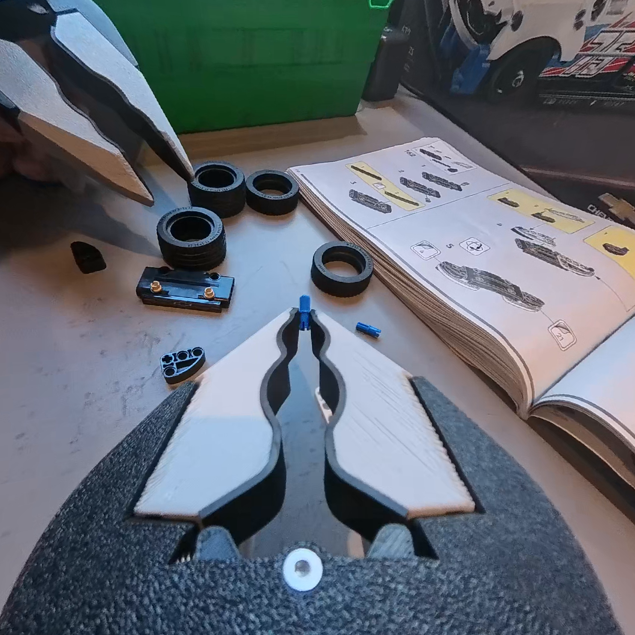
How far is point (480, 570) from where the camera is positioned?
0.052 metres

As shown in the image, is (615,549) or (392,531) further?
(615,549)

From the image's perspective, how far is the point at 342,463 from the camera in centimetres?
7.0

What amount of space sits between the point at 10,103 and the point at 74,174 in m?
0.042

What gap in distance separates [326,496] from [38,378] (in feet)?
0.581

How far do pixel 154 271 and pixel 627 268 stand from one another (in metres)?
0.322

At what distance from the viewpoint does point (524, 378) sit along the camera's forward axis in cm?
18.8

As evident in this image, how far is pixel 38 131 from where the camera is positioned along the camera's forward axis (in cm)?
16.9

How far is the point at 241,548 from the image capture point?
0.137 m

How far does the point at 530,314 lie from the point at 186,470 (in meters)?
0.213

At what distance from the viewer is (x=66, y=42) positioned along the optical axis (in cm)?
19.1

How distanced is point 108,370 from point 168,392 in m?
0.036

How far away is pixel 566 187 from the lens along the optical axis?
355 mm

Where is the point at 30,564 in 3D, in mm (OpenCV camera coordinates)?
(-46, 40, 50)

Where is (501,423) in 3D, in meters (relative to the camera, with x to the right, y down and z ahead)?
(0.106, 0.062, 0.196)

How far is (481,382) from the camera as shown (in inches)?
8.33

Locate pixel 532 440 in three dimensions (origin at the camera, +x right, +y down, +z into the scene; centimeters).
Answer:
(12.1, 7.1, 19.1)

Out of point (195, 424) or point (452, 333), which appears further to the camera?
point (452, 333)

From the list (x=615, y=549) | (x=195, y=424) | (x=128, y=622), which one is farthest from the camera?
(x=615, y=549)

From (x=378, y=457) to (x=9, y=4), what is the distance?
272 millimetres

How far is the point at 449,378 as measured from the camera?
0.211 meters

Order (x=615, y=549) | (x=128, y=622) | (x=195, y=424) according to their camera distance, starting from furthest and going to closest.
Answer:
(x=615, y=549)
(x=195, y=424)
(x=128, y=622)

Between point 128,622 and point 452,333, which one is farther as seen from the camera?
point 452,333
